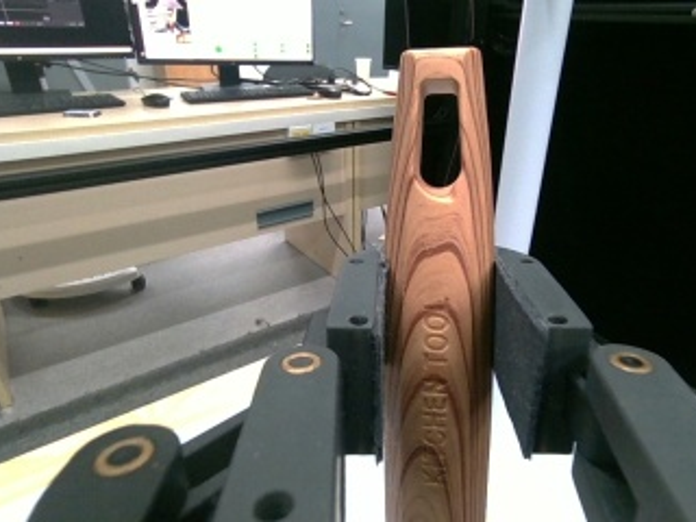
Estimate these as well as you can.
Camera-to-pixel (433, 405) range? Answer in a sentence. Seen from the camera, pixel (433, 405) lies at a depth of 0.3 feet.
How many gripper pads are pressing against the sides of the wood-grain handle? Two pads
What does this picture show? It shows a robot gripper holding a wood-grain utensil handle upright in an office-like room with a computer desk behind it.
For this image, is the camera closer to pixel (77, 316) or not, when compared with pixel (168, 253)? Nope.
distance from camera to pixel (333, 218)? Answer in a sentence. The distance from the camera to pixel (333, 218) comes out to 5.9 feet.
Check whether the distance from the camera to the wooden handle at (438, 327) exceeds 0.2 feet. Yep.
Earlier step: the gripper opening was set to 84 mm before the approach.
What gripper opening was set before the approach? The gripper opening was set to 84 mm.
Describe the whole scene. A dark gripper holds a brown wood-grain handle upright, with a slot near its top and raised lettering along its length. Behind it is a pale desk with computer screens, keyboards and a mouse. The floor is grey, and the right side of the background is mostly black with a pale upright post.
